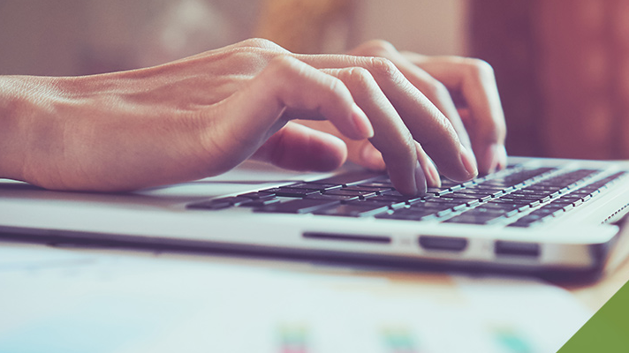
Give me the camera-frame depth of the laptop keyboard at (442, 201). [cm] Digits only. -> 38.9
